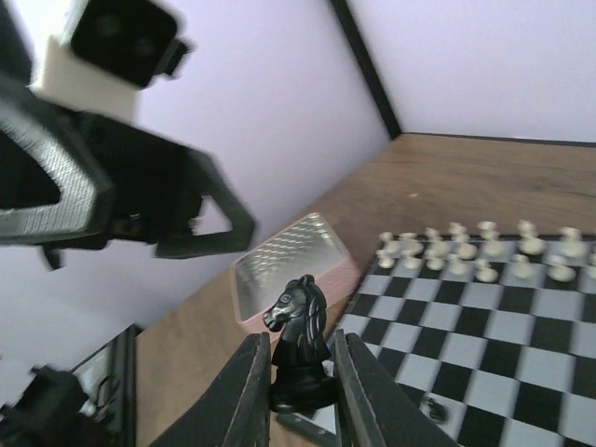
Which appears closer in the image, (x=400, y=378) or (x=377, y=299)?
(x=400, y=378)

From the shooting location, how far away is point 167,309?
78.0 cm

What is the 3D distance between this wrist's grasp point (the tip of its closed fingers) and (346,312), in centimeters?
35.9

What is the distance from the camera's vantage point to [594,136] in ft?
1.62

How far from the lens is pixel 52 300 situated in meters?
0.69

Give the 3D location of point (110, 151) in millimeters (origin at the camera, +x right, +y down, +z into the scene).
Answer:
(-92, -36, 178)

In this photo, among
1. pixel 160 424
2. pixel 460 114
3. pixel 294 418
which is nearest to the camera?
pixel 294 418

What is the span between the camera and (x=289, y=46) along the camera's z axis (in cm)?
73.9

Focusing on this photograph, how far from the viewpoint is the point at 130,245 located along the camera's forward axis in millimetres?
718

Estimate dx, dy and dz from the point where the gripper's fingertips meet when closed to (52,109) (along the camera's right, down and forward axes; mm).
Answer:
(-89, -75, 34)

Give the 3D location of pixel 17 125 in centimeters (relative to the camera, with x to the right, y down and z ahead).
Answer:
(-9.9, -3.5, 12.7)

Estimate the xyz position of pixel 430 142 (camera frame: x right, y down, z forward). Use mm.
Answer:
(267, -162, 720)

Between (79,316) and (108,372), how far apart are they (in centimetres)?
14.4

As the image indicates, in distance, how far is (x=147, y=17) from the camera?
169 mm

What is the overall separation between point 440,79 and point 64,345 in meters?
0.89

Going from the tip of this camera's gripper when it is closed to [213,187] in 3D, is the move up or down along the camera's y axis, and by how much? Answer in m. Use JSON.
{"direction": "up", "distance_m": 0.052}

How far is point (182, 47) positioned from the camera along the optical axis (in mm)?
186

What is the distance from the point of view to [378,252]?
0.48 m

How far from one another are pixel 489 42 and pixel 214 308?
609mm

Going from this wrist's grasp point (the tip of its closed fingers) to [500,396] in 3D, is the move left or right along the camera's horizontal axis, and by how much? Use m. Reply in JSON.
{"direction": "right", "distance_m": 0.158}

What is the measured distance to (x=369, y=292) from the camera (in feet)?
1.47

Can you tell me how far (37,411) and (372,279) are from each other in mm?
412

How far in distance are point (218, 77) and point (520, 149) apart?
0.54 m

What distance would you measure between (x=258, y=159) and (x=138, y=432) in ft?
1.73

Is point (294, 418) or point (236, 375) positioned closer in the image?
point (236, 375)

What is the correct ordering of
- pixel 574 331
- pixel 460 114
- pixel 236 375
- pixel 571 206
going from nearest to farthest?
pixel 236 375, pixel 574 331, pixel 571 206, pixel 460 114

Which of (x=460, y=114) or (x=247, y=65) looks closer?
(x=460, y=114)
